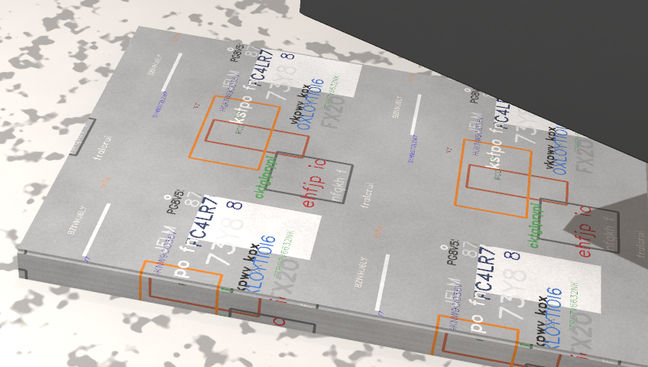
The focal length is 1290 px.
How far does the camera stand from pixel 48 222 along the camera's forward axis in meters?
0.421

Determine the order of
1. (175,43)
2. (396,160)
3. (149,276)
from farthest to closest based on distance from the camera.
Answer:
(175,43) → (396,160) → (149,276)

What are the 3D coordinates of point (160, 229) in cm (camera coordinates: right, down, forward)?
(-5.3, 1.5, 42.4)

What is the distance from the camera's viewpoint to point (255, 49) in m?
0.512

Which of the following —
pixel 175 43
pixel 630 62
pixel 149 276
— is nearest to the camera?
pixel 630 62

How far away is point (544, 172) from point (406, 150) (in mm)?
50

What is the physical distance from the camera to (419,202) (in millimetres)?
446

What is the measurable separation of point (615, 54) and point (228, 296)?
0.168m

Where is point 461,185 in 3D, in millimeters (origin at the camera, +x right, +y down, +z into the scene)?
(48, 1, 456)

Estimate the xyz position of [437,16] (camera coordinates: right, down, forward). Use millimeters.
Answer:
(27, -39, 303)

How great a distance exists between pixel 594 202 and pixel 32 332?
19.7 cm

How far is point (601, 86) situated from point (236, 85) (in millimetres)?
225

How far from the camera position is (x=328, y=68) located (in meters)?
0.506

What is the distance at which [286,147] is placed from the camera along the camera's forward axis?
46.4 centimetres

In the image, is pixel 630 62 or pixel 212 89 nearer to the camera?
pixel 630 62

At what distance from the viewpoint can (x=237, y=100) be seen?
48.4 centimetres

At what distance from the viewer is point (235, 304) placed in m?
0.408

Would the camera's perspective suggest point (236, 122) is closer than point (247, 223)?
No

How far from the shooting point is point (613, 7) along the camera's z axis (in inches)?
10.87

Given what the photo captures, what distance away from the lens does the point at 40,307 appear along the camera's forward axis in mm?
408

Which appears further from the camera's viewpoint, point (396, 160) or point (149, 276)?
point (396, 160)

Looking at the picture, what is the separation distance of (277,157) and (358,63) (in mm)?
71

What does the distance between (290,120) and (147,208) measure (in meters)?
0.072
